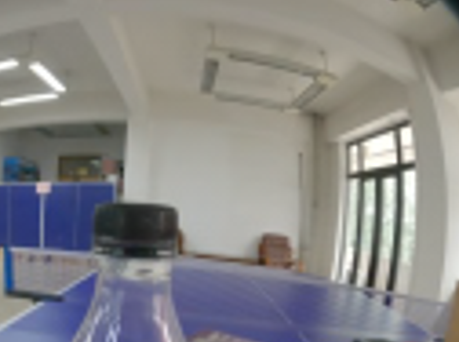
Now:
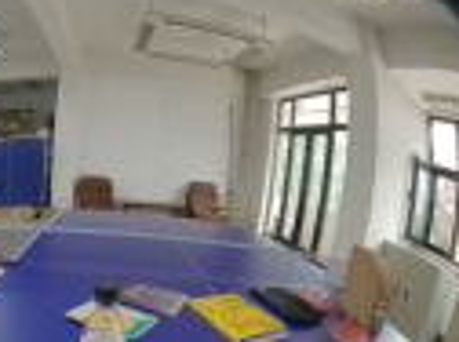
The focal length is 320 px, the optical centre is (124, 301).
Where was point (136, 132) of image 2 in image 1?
[207, 181]
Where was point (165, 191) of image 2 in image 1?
[238, 243]
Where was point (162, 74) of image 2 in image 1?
[230, 119]
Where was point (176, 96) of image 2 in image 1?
[246, 142]
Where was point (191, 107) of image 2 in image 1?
[261, 154]
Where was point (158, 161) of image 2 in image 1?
[229, 212]
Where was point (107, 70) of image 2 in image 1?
[175, 115]
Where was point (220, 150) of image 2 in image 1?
[291, 200]
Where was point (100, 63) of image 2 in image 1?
[167, 107]
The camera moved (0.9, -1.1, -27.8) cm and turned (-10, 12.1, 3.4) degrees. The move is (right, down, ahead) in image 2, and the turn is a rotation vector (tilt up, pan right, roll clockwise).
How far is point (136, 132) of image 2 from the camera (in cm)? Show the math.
Match in image 1: (207, 181)
Lens distortion: too large to triangulate
Depth by eye ≈ 566.1 cm
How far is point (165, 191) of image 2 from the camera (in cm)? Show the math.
Match in image 1: (238, 243)
Lens distortion: too large to triangulate
Depth by eye ≈ 618.6 cm
